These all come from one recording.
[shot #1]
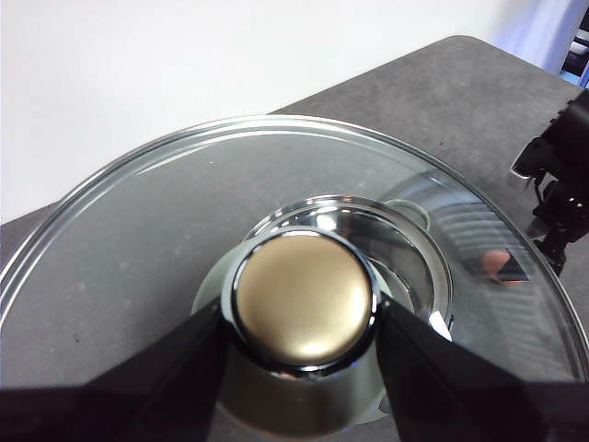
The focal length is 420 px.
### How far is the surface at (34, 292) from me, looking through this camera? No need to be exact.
61 centimetres

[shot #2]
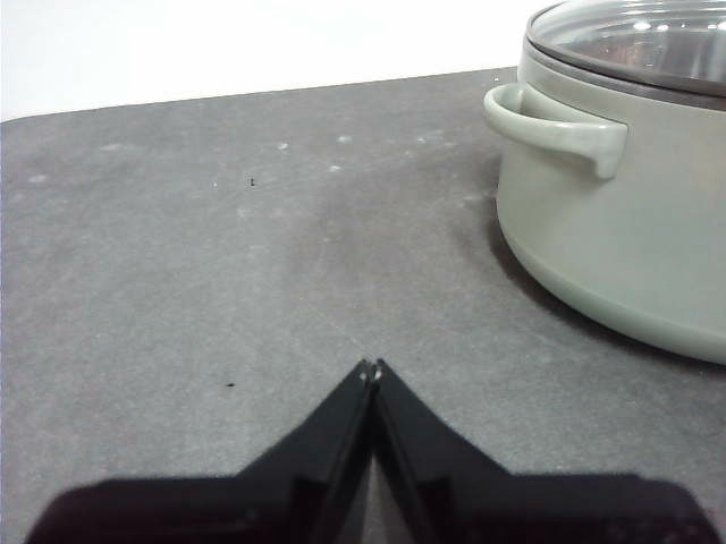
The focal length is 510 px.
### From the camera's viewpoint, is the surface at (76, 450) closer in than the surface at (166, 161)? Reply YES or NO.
YES

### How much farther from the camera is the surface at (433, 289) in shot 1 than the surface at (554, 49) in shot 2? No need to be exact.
22 centimetres

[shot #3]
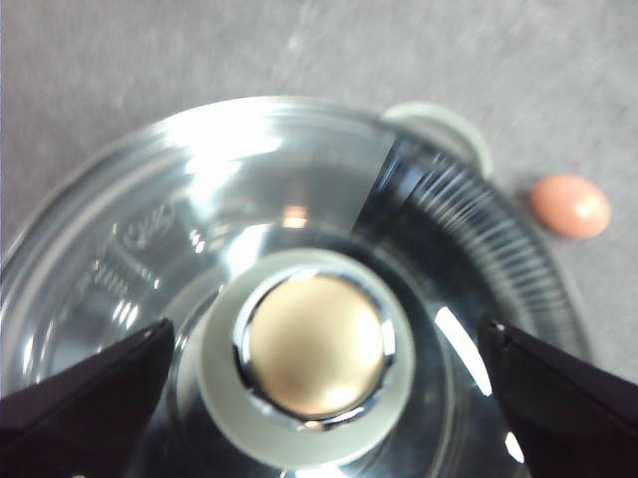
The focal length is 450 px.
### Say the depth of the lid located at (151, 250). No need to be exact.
22 centimetres

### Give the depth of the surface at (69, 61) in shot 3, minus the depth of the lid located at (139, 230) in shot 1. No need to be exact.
-31 centimetres

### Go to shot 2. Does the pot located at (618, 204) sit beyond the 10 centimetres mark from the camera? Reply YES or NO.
YES

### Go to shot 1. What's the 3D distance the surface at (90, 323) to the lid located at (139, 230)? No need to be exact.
16 centimetres

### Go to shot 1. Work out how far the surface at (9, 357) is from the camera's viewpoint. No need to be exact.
55 centimetres

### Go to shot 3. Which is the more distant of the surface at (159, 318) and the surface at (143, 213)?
The surface at (159, 318)

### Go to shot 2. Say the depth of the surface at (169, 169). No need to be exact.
50 centimetres

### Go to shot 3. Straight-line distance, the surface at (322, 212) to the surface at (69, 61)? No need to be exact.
27 centimetres

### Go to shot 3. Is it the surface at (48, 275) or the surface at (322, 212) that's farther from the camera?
The surface at (322, 212)

